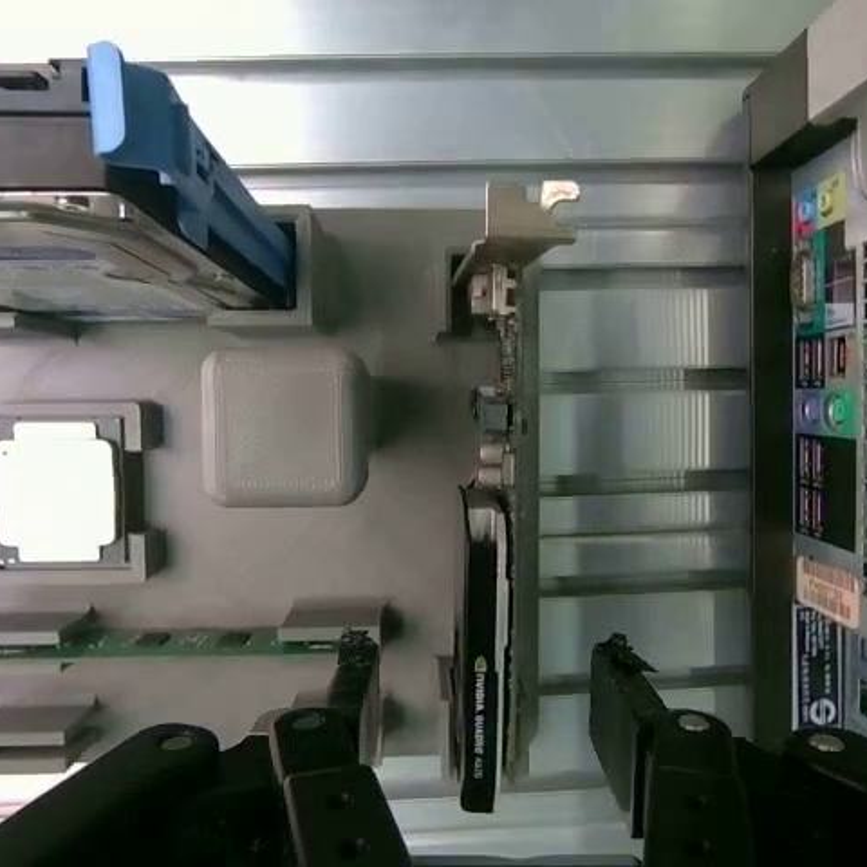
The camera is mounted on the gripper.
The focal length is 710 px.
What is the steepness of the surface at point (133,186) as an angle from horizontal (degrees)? 77 degrees
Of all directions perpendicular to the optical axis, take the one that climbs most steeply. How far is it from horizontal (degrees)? 4 degrees
